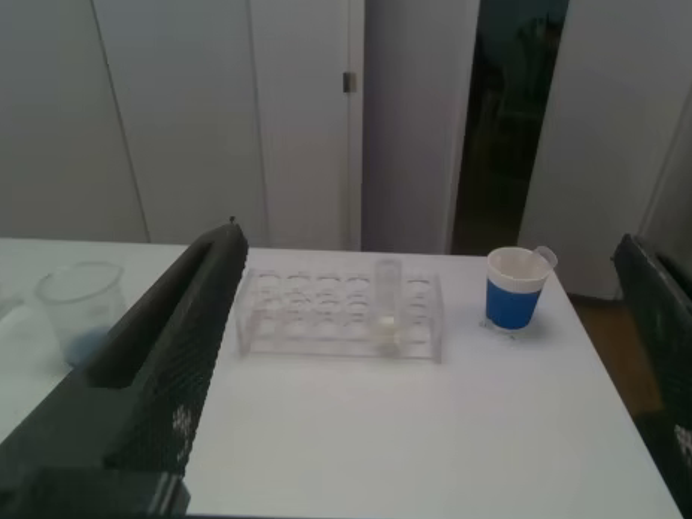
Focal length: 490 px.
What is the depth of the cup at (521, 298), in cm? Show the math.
Real size ~ 10.0 cm
Edge pixels: (521, 248), (521, 327)
Size in the image = 327 - 248 = 79 px
Depth = focal length * real size / size in the image = 490 * 10.0 / 79 = 62.0 cm
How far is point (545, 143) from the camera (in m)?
1.555
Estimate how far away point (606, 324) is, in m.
1.744
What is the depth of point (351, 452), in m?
0.466
